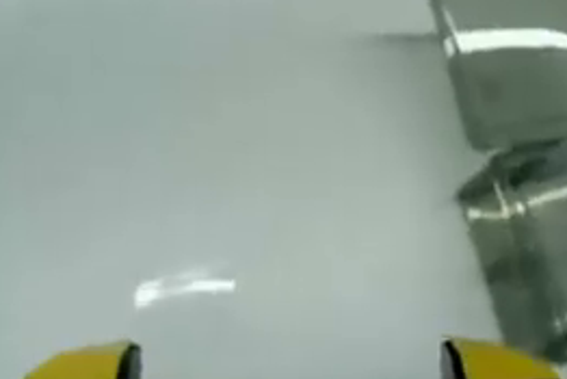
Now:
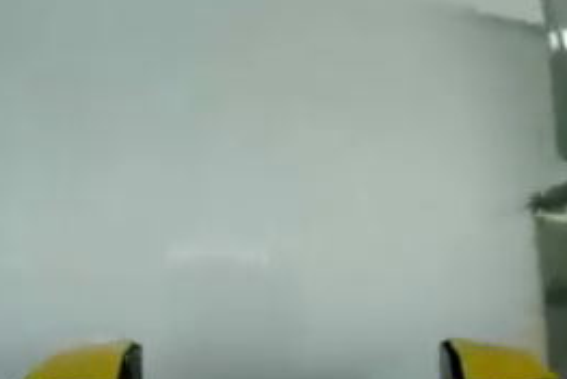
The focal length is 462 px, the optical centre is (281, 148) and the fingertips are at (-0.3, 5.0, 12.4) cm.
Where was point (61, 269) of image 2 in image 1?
[46, 316]
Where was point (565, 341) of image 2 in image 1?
[512, 313]
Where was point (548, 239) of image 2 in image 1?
[480, 224]
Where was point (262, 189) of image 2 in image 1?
[210, 223]
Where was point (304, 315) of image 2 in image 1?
[262, 326]
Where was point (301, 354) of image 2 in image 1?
[265, 360]
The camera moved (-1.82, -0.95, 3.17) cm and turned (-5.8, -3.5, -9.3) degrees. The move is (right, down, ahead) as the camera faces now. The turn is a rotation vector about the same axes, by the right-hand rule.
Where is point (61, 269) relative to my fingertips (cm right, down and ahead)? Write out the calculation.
In image 1: (46, 316)
Lens distortion: too large to triangulate
Depth ~ 16.8 cm
Right of the camera ~ -8.9 cm
Down from the camera ~ 4.9 cm
Offset = (right, down, depth) - fingertips = (-8.9, 4.9, 16.8) - (-0.3, 5.0, 12.4) = (-8.6, -0.1, 4.4) cm
Between the fingers? no
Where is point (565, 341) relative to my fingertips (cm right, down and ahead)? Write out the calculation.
In image 1: (512, 313)
Lens distortion: too large to triangulate
Depth ~ 18.4 cm
Right of the camera ~ 14.2 cm
Down from the camera ~ 9.6 cm
Offset = (right, down, depth) - fingertips = (14.2, 9.6, 18.4) - (-0.3, 5.0, 12.4) = (14.5, 4.6, 6.0) cm
Between the fingers? no
